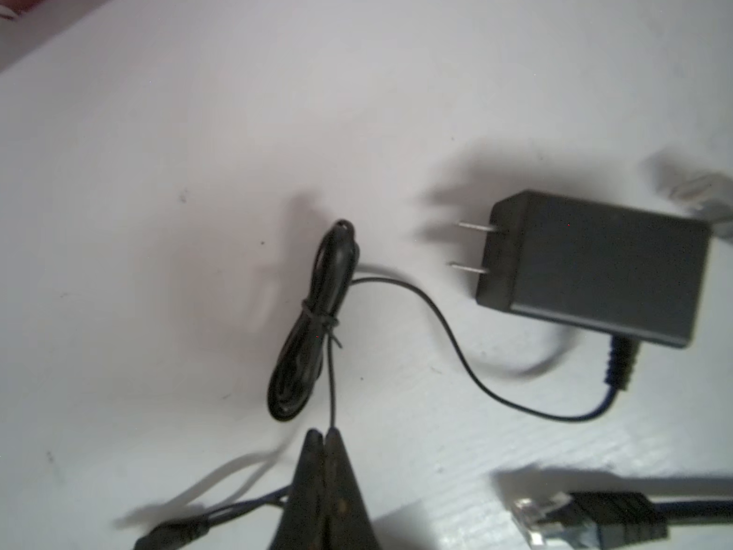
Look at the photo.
From the black power adapter seen at (597, 270), the jaws are off to the left as seen in the photo.
In this shot, the vertical image direction of the black power adapter seen at (597, 270) with respect to the loose black plug seen at (554, 518) is up.
Side of the gripper the loose black plug seen at (554, 518) is on (as seen in the image): right
